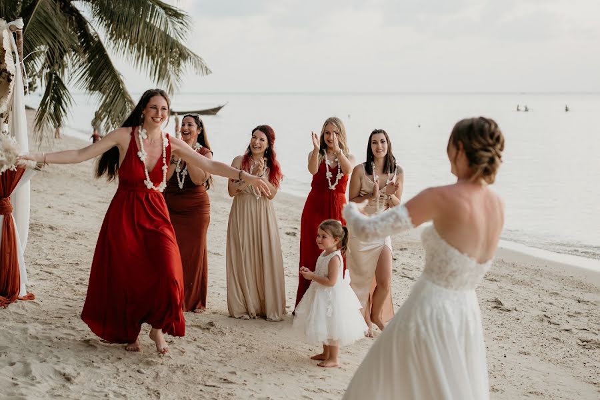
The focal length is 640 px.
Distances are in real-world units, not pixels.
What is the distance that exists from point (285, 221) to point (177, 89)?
381 cm

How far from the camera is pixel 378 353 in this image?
10.5ft

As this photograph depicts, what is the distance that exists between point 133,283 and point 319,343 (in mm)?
1965

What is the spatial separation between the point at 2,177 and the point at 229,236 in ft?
7.65

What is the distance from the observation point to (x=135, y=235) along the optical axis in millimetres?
5312

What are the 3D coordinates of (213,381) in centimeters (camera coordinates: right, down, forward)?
(-66, 139, 492)

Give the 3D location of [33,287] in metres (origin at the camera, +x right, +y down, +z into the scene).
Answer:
(-2.89, 0.95, 6.97)

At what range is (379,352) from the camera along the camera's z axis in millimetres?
3201

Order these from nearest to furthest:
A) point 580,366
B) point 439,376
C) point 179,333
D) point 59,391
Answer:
point 439,376
point 59,391
point 179,333
point 580,366

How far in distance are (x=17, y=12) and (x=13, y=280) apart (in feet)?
26.4

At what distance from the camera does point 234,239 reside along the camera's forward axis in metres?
6.97

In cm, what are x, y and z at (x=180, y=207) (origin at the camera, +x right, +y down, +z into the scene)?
(-130, 8, 696)

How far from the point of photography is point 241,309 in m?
6.85

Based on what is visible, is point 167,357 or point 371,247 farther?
point 371,247

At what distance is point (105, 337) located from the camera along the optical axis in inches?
208

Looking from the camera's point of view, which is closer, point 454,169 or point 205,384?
point 454,169

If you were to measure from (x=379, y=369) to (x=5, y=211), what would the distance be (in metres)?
4.43

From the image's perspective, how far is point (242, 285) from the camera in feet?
22.5

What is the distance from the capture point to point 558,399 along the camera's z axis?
537cm

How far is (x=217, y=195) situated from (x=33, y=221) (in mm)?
7521

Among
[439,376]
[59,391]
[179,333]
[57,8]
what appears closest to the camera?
[439,376]

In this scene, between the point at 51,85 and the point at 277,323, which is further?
the point at 51,85

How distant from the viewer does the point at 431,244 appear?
3.21 m
